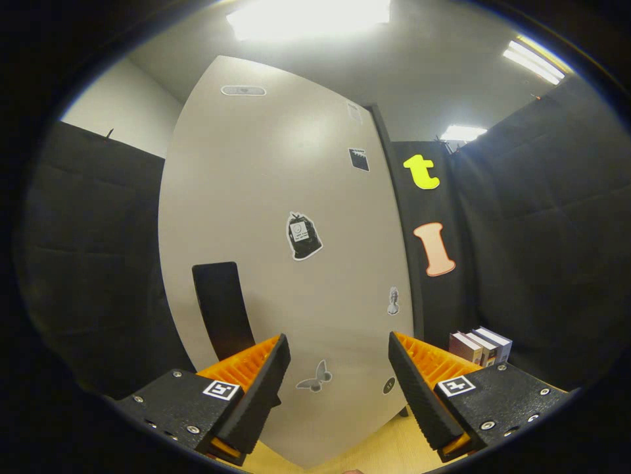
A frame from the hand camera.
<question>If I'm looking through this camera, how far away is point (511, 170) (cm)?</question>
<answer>65.5 cm</answer>
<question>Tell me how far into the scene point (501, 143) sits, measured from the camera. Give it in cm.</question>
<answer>67.1 cm</answer>
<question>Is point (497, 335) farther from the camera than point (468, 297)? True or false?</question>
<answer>false</answer>
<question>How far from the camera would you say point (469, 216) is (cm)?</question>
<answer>97.1 cm</answer>
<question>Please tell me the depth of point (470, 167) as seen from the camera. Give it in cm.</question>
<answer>94.7 cm</answer>
